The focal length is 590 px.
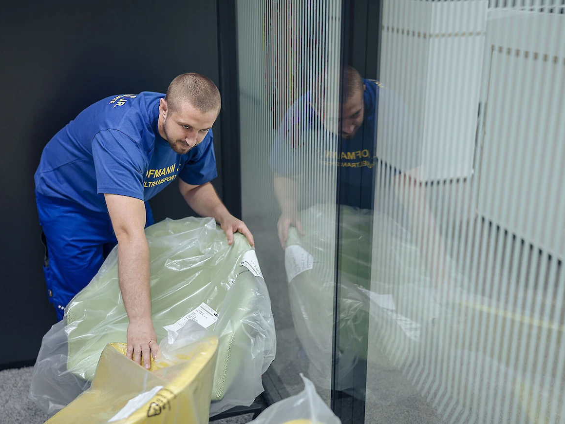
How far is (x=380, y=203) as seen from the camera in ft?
4.32

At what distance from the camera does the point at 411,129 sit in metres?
1.18

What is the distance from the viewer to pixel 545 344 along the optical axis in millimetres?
933

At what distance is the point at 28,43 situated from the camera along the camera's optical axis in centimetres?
210

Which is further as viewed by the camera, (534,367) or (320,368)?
(320,368)

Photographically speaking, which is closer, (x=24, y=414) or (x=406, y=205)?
(x=406, y=205)

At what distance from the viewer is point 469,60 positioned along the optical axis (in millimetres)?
994

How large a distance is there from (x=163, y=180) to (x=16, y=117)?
68 centimetres

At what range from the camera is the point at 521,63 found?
0.90 metres

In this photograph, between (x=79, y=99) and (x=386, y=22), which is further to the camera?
(x=79, y=99)

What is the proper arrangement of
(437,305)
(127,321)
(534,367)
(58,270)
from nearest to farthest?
1. (534,367)
2. (437,305)
3. (127,321)
4. (58,270)

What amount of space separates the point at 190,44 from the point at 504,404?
1.74 metres

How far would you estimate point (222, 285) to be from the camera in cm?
181

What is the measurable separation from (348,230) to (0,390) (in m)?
1.69

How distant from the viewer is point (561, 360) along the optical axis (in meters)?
0.91

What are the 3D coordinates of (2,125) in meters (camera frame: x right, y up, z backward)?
(-1.03, 0.32, -2.17)

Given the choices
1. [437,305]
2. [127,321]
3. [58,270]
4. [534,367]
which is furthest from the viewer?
[58,270]

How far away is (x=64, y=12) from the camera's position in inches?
82.8

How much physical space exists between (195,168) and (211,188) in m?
0.12

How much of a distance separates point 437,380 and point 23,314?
184 centimetres

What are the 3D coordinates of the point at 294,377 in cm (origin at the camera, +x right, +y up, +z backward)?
(4, -56, -198)

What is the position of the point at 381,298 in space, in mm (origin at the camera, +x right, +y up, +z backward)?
(232, -201, -1379)

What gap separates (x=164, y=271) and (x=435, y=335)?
0.94 meters
